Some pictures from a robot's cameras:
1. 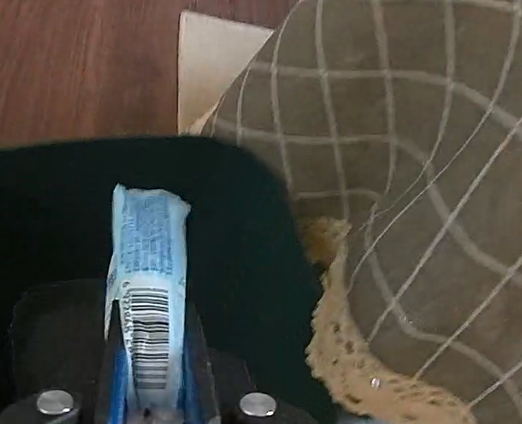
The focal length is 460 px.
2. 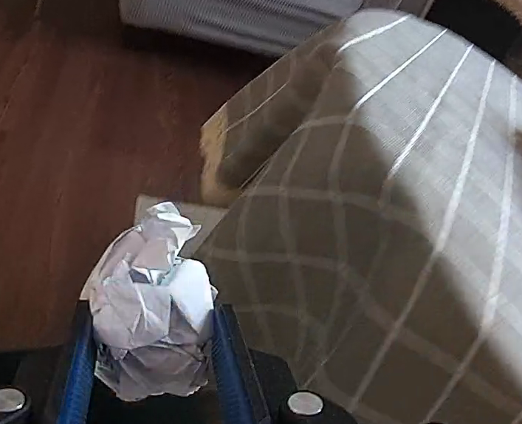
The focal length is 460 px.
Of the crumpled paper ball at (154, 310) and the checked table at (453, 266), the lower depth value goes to the crumpled paper ball.
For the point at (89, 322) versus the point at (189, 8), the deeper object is the point at (189, 8).
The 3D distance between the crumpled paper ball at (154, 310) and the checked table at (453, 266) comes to 12 cm.
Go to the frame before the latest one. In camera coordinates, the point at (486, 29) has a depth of 15 cm.
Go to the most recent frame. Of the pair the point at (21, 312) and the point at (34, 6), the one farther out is the point at (34, 6).
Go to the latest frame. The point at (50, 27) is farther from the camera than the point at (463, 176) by 82 cm.
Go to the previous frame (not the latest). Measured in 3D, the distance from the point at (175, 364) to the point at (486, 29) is 16 cm.
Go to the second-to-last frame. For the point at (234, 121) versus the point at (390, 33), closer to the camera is the point at (390, 33).
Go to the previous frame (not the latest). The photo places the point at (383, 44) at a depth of 19 cm.
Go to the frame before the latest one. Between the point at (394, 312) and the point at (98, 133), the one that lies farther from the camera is the point at (98, 133).
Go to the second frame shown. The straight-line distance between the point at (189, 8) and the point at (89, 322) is 103 cm.
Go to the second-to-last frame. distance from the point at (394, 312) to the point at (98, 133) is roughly 48 cm
